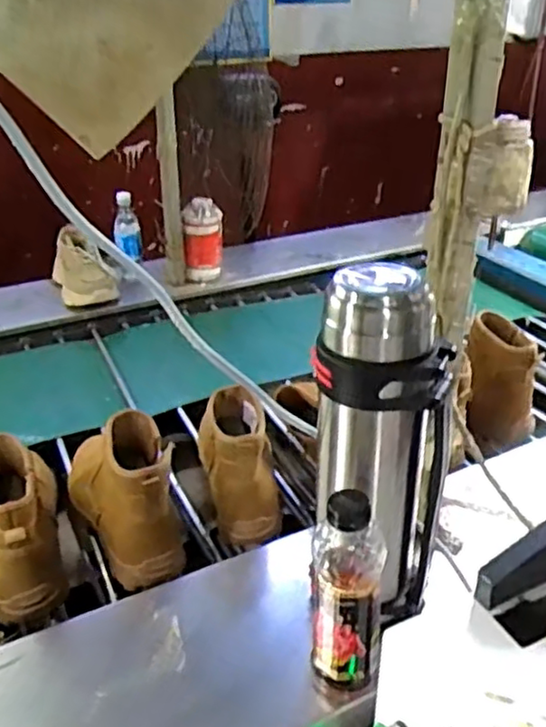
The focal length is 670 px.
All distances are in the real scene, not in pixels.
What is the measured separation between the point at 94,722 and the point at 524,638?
0.412 m

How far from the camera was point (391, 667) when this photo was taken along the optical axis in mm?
588

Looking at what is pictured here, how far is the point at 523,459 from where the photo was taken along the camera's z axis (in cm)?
101.8

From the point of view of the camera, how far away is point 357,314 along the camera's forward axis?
0.604 m

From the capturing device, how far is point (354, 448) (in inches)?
26.11

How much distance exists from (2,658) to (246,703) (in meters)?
0.265

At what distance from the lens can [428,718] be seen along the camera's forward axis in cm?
54.3

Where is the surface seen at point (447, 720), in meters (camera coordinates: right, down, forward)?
(0.133, 0.272, 0.521)

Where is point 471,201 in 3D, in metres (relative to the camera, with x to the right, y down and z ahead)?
(0.203, -0.166, 0.682)

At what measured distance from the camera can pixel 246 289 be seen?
1608mm

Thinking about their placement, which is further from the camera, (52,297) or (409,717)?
(52,297)

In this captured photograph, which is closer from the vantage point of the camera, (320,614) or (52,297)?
(320,614)

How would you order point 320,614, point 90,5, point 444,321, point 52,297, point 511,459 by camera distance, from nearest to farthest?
point 90,5 < point 320,614 < point 444,321 < point 511,459 < point 52,297

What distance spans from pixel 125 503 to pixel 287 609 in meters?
0.227

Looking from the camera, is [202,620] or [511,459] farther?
[511,459]

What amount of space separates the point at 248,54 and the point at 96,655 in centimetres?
152.0

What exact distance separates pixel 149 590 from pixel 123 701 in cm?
14.5

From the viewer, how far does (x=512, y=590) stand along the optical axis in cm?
60.8

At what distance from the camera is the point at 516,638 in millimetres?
570

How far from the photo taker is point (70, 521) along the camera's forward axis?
128.5 cm

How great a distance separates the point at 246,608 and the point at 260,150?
1.264 meters

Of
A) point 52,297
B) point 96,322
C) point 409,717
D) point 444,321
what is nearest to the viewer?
point 409,717

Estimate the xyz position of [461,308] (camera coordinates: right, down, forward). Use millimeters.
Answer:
(206, -60, 732)
